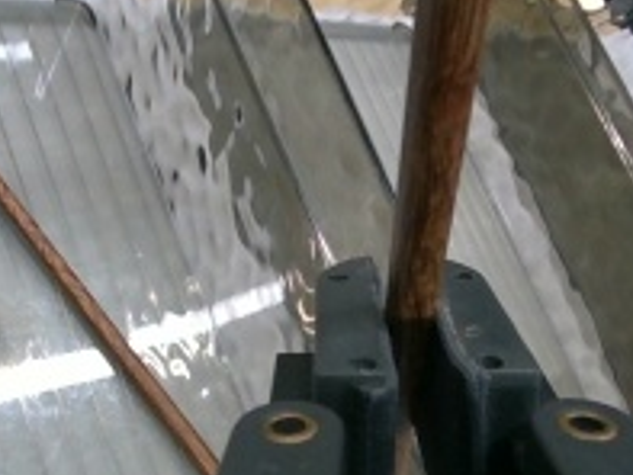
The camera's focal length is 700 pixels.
> What is the depth value of the spot at x=194, y=107 (metres)? Round it. Use a full sentence.
The camera is separated from the spot at x=194, y=107 by 0.24 meters.
> Need to know the nearer one: the spot at x=187, y=142 or the spot at x=313, y=466. Use a full sentence.
Between the spot at x=187, y=142 and the spot at x=313, y=466, the one more in the foreground is the spot at x=313, y=466.
> which one is more distant the spot at x=242, y=88 or the spot at x=592, y=457
Use a full sentence.
Ranking the spot at x=242, y=88 and the spot at x=592, y=457 by depth, the farther comes out as the spot at x=242, y=88.
> Would you say the spot at x=335, y=229 sits under 0.4 meters away from the camera? Yes or no?
yes
> Work out how far the spot at x=107, y=319 is from the camera's viewpoint. Give it in metres. Round it. Use a full sentence.
Measured from the camera, the spot at x=107, y=319 is 0.22 meters away.
